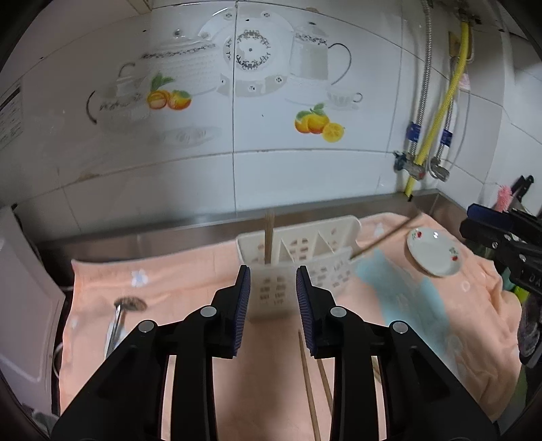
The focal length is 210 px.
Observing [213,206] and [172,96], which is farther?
[213,206]

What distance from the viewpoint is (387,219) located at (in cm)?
47.1

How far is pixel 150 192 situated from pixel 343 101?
1.182 ft

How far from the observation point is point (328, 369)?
0.807 feet

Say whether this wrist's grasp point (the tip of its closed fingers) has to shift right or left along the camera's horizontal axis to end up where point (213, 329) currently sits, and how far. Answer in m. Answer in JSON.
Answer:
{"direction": "left", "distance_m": 0.024}

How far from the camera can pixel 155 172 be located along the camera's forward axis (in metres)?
0.284

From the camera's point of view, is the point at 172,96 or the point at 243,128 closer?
the point at 172,96

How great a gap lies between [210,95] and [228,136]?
7.0 centimetres

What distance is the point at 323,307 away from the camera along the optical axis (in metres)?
0.086

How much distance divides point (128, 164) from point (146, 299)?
23.8 cm

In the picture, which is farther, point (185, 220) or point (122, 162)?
point (185, 220)

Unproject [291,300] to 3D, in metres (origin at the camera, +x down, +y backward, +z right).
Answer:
(0.122, -0.298, 0.027)

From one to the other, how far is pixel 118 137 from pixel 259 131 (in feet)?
0.732

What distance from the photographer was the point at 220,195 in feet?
1.129

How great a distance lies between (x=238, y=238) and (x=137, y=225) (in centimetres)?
20.5

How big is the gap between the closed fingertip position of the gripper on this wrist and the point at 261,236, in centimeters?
15.6

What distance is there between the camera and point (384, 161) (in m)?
0.411

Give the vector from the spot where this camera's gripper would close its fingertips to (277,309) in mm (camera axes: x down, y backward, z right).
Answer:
(107, -175, 7)

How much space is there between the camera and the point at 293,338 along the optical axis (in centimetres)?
29.2

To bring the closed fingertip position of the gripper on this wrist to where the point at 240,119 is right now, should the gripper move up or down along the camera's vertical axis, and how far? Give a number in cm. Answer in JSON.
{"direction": "up", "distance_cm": 18.1}

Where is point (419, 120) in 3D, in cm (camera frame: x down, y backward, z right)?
(-21.1, -32.9, 31.5)

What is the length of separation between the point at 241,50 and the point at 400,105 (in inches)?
13.24

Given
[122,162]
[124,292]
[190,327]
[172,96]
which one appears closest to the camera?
[190,327]

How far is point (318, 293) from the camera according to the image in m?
0.096

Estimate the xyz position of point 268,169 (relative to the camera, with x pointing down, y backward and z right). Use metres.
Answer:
(-0.083, -0.345, -0.008)

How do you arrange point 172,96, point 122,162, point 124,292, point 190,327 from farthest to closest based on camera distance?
point 124,292 > point 122,162 > point 172,96 > point 190,327

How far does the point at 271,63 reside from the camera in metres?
0.242
